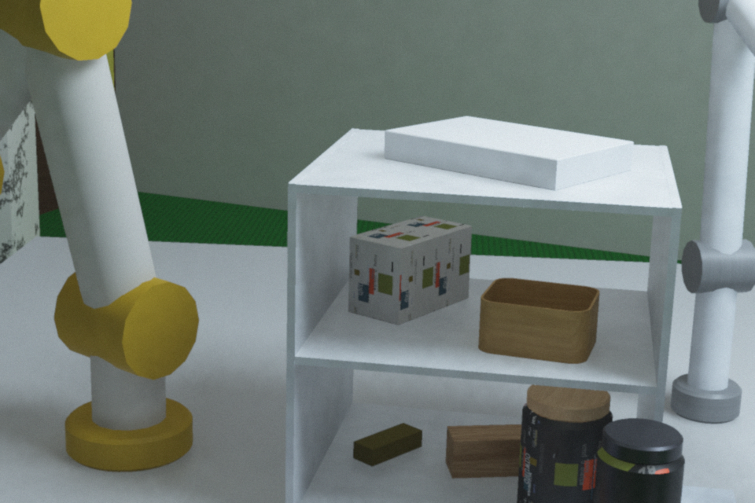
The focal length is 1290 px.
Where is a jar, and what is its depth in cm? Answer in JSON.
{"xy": [561, 443], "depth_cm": 114.5}
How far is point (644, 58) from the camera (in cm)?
437.3
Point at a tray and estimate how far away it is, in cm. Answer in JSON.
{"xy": [539, 324], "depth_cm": 114.3}
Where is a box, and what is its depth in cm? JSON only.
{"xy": [510, 152], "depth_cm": 112.7}
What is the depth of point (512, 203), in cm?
107.6
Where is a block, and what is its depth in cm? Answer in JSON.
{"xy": [483, 450], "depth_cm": 126.9}
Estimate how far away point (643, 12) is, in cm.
433.9
